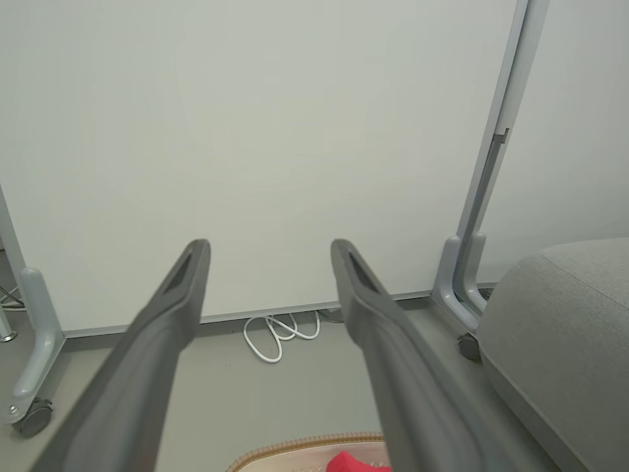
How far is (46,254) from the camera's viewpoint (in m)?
0.561

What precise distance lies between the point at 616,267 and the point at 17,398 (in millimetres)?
1012

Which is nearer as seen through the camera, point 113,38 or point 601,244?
point 113,38

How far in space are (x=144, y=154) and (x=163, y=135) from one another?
0.162 ft

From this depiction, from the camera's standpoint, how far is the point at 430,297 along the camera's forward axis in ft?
3.307

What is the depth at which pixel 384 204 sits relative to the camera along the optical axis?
73.8 cm

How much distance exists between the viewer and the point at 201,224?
629 mm

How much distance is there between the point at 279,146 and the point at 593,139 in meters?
0.798

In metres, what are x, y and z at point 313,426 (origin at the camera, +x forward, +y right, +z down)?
(0.608, -0.003, 0.357)

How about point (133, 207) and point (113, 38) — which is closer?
point (113, 38)

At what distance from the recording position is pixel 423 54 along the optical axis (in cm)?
61.3

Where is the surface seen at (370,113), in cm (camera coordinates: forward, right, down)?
(63.3, 10.8, -24.0)

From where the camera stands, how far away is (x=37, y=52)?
0.426 meters

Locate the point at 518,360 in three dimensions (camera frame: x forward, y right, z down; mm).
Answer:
(579, 345, 212)

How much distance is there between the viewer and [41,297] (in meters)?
0.587

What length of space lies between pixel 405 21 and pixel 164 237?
0.610m

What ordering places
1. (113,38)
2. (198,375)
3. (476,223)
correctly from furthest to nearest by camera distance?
(476,223)
(198,375)
(113,38)

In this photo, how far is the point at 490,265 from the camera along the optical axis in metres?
0.940

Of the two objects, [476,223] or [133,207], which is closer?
[133,207]

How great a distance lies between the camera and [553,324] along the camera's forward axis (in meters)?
0.519

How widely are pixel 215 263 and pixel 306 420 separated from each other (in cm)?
35.8

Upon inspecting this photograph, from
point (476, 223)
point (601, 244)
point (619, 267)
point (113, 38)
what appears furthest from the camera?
point (476, 223)

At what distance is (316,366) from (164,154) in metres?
0.554
